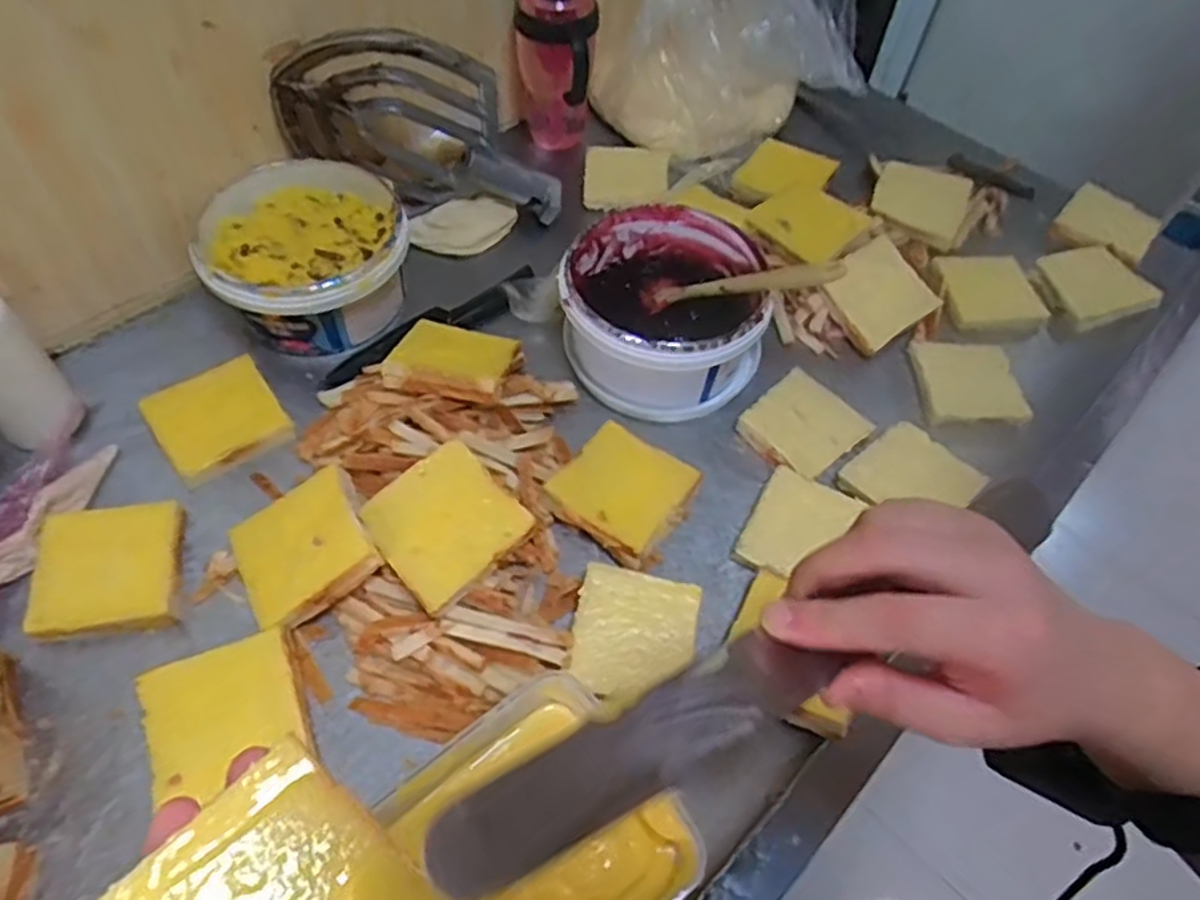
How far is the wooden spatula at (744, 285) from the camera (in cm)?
74.9
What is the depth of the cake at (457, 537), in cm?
64.3
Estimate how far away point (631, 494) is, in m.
0.697
